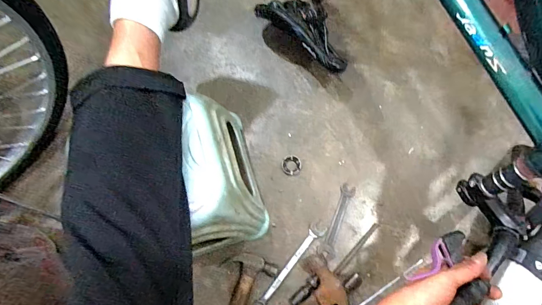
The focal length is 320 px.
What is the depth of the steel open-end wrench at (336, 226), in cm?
64.7
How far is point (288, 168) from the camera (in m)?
0.68
